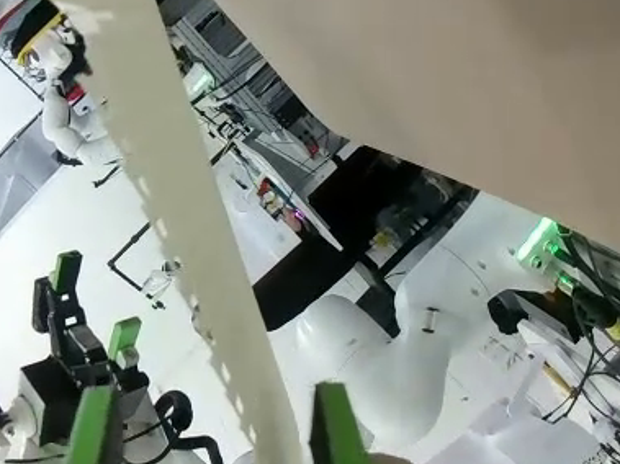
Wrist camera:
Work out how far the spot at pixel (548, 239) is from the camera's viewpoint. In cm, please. Around 75.2 centimetres.
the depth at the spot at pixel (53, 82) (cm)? Around 217.4 centimetres.
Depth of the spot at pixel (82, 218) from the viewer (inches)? Around 146.5 inches.
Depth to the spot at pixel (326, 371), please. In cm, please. Around 80.2 centimetres.
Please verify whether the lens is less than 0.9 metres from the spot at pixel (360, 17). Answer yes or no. Yes.
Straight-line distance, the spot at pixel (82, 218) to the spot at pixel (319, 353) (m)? Around 3.285 metres.
